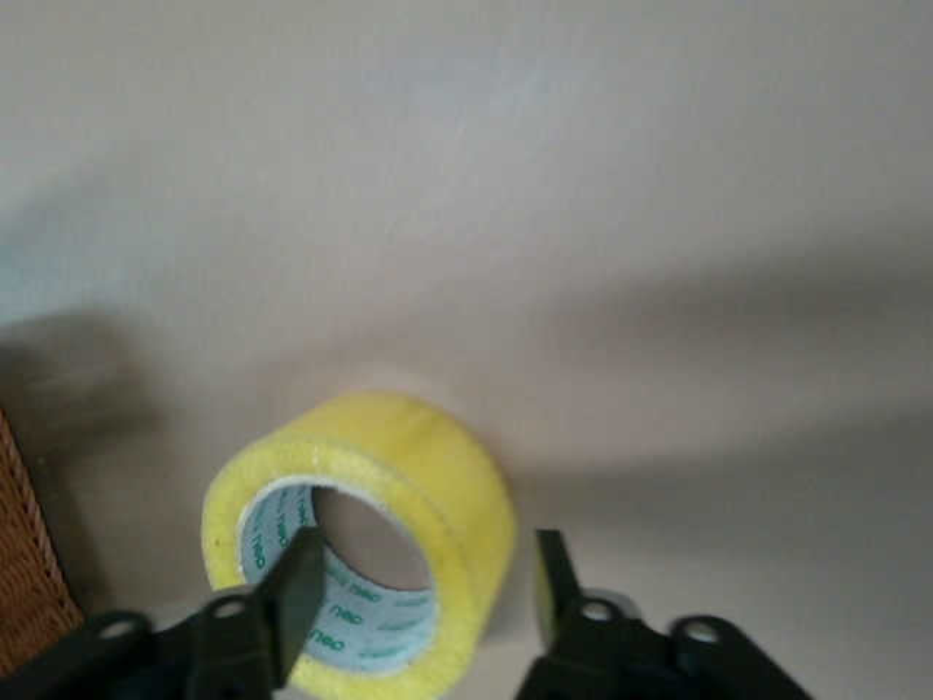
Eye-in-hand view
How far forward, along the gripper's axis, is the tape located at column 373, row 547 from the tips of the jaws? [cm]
Approx. 7.7 cm.
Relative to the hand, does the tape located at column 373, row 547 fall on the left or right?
My answer: left.
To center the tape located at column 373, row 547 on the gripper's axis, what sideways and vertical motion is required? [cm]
It's 3.0 cm left and 3.4 cm down in the gripper's frame.
